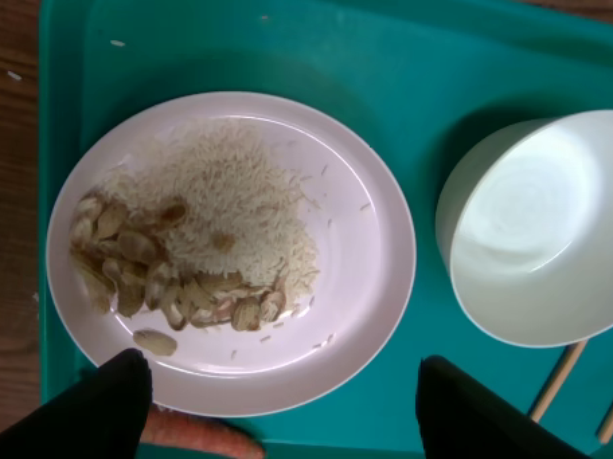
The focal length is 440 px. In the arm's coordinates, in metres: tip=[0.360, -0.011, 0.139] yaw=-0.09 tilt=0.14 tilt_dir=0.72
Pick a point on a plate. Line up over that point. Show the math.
Plate: at (285, 369)
Going straight down, the gripper lands at: (259, 194)
Gap right in the image: about 0.015 m
Gap up in the image: about -0.115 m
Image right, in the arm's axes = (cos(yaw), sin(yaw)) = (cos(-0.09), sin(-0.09)) = (0.996, -0.090)
Image up, in the arm's axes = (-sin(yaw), cos(yaw)) = (0.090, 0.996)
Move = gap right * image right + gap up * image up = 0.015 * (0.996, -0.090) + (-0.115) * (0.090, 0.996) = (0.005, -0.116) m
New position = tip + move = (0.360, -0.011) + (0.005, -0.116) = (0.365, -0.127) m
Distance to move = sqrt(0.005^2 + (-0.116)^2) = 0.116 m
Lined up before the move (within 0.02 m)? 0.116 >= 0.02, so no
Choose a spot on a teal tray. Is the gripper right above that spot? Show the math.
Teal tray: at (432, 62)
Going straight down, the gripper lands at: (259, 194)
Gap right in the image: about 0.086 m
Gap up in the image: about 0.063 m
Image right, in the arm's axes = (cos(yaw), sin(yaw)) = (cos(-0.09), sin(-0.09)) = (0.996, -0.090)
Image up, in the arm's axes = (-sin(yaw), cos(yaw)) = (0.090, 0.996)
Move = gap right * image right + gap up * image up = 0.086 * (0.996, -0.090) + 0.063 * (0.090, 0.996) = (0.091, 0.055) m
New position = tip + move = (0.360, -0.011) + (0.091, 0.055) = (0.451, 0.044) m
Distance to move = sqrt(0.091^2 + 0.055^2) = 0.106 m
Lined up (within 0.02 m)? 0.106 >= 0.02, so no
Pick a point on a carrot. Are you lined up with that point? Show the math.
Carrot: at (174, 430)
Going straight down, the gripper lands at: (259, 194)
Gap right in the image: about -0.054 m
Gap up in the image: about -0.149 m
Image right, in the arm's axes = (cos(yaw), sin(yaw)) = (cos(-0.09), sin(-0.09)) = (0.996, -0.090)
Image up, in the arm's axes = (-sin(yaw), cos(yaw)) = (0.090, 0.996)
Move = gap right * image right + gap up * image up = -0.054 * (0.996, -0.090) + (-0.149) * (0.090, 0.996) = (-0.067, -0.144) m
New position = tip + move = (0.360, -0.011) + (-0.067, -0.144) = (0.293, -0.155) m
Distance to move = sqrt((-0.067)^2 + (-0.144)^2) = 0.159 m
Lined up (within 0.02 m)? 0.159 >= 0.02, so no
